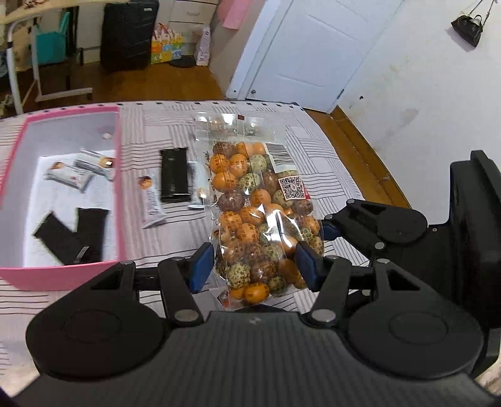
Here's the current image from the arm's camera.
The black bar is approximately fifty-three millimetres in width.
In this photo, of the door and the black suitcase, the one closer to the camera is the black suitcase.
The estimated distance from the striped bedspread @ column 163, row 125 to the door @ column 313, row 50 is one thousand three hundred nineteen millimetres.
The estimated distance from the black bar @ column 174, row 174 to the white packet @ column 152, row 200 is eighty-one millimetres.
The z-distance from the camera to the striped bedspread is five hundred five millimetres.
